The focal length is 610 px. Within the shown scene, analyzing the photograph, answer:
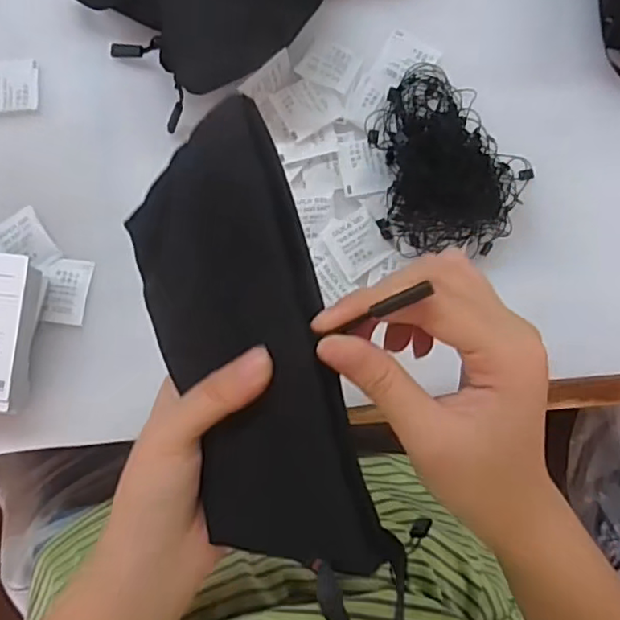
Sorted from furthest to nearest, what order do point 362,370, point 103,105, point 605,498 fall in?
point 605,498, point 103,105, point 362,370

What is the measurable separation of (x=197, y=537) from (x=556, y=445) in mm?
436

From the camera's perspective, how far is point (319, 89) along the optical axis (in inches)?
16.60

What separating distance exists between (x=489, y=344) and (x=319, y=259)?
0.21 meters

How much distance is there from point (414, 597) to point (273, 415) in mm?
186

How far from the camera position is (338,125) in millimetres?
425

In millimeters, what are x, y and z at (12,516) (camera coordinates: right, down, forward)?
(-245, 168, 521)

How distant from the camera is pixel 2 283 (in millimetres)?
383

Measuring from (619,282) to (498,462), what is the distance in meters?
0.26

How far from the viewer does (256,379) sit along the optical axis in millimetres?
247

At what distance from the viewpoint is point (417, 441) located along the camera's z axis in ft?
0.76

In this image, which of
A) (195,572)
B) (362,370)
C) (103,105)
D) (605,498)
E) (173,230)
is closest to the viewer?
(362,370)

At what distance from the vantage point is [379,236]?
0.42 m

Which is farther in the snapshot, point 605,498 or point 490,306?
point 605,498

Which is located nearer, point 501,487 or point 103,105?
point 501,487

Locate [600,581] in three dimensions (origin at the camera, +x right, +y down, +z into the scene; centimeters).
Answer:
(13.4, 12.4, 28.4)

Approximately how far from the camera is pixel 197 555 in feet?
0.94

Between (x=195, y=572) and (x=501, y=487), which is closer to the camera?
(x=501, y=487)

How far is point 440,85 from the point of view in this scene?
0.42 meters

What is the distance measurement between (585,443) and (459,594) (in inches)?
10.46

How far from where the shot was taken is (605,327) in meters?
0.44

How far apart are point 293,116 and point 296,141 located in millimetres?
18

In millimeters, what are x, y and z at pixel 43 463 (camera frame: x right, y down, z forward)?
(-224, 128, 530)
